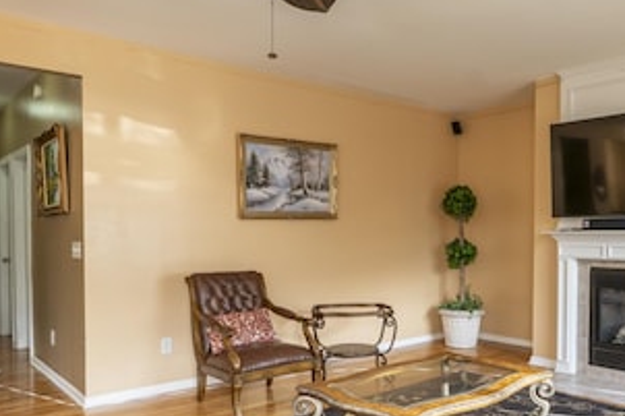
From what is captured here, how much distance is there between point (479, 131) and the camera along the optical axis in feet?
20.2

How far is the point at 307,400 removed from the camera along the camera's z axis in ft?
8.46

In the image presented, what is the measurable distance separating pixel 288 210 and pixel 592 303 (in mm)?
2691

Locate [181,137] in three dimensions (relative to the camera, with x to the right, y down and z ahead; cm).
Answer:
(-96, -52, 456)

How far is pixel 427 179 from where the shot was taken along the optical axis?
611cm

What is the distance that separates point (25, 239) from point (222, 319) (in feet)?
9.56

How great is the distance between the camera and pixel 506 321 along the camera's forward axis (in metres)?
5.78

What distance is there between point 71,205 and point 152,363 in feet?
4.25

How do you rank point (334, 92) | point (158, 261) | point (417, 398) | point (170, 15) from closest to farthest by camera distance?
point (417, 398), point (170, 15), point (158, 261), point (334, 92)

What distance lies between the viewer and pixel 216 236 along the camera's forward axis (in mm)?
4691

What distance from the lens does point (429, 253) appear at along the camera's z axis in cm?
610

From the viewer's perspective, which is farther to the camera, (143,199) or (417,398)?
(143,199)

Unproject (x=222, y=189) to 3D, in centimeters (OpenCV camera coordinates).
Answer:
(-69, -13, 473)

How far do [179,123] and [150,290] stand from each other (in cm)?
129

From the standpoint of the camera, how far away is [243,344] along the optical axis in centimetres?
407

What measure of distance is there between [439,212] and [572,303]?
2079 millimetres

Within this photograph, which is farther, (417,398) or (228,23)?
(228,23)

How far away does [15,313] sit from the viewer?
6.34 metres

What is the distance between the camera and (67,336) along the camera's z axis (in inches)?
179

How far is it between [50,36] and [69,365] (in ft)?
7.72

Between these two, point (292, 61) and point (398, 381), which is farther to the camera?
point (292, 61)

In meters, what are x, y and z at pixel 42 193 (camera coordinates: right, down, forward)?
(-2.22, -0.09, 5.14)

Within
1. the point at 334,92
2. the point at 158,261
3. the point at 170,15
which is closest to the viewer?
the point at 170,15
